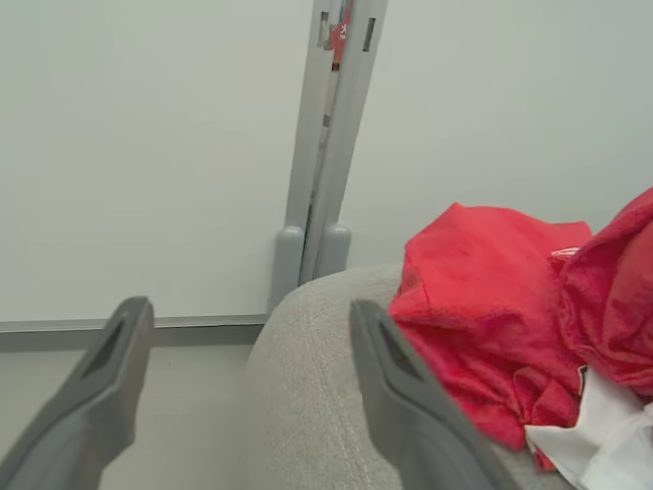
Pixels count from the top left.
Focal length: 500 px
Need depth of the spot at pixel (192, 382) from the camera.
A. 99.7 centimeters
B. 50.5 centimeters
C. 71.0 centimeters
C.
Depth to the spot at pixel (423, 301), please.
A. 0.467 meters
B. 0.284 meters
B.
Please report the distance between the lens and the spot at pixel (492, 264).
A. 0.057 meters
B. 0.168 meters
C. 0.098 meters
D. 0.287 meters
D.
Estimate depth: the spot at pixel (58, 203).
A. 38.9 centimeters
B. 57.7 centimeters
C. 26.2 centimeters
B.
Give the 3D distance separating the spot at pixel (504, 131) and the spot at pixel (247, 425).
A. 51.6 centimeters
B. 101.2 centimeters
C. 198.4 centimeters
A.
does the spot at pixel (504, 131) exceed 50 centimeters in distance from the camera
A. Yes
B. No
A.
